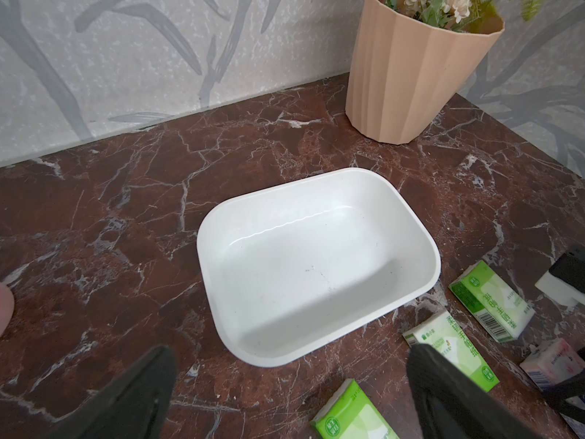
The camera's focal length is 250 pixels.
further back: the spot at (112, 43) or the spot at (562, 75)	The spot at (562, 75).
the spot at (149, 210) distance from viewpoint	32.8 centimeters.
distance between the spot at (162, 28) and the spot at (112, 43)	7.3 centimeters.
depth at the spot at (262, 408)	23.2 centimeters.
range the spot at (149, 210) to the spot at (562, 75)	81.2 centimeters.
